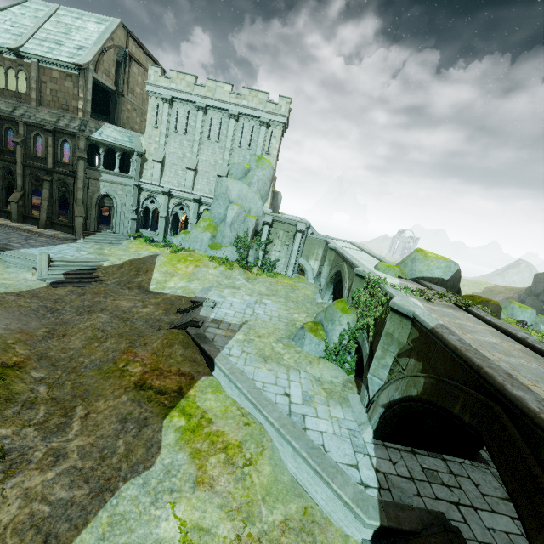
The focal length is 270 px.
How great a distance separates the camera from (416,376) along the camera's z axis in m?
8.29

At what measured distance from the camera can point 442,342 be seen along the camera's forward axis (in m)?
7.51

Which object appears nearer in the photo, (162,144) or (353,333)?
(353,333)

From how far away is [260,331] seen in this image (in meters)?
16.2

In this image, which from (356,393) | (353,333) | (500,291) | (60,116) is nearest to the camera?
(356,393)

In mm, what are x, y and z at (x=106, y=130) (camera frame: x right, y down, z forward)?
(-15613, -13366, 25688)

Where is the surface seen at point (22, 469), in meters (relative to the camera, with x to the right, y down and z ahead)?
(-7.07, 5.60, 7.71)

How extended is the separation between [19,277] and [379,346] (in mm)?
21643

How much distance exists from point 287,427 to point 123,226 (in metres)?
27.0

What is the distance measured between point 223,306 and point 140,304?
545 centimetres

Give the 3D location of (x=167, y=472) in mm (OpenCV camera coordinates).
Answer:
(-3262, 6221, 8453)

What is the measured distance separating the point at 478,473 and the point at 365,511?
5178mm

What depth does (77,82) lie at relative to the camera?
79.2 ft

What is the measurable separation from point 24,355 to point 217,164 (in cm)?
2212

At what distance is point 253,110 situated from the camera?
2631 cm

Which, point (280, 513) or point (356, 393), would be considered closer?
point (280, 513)

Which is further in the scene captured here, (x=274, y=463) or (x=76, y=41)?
(x=76, y=41)

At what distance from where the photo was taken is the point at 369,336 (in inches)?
494

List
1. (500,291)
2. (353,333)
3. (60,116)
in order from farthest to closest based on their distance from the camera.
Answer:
(500,291), (60,116), (353,333)

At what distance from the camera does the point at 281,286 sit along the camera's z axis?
82.2 ft

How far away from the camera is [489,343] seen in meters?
8.30

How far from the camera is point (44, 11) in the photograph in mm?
25891

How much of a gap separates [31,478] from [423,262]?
18888 mm
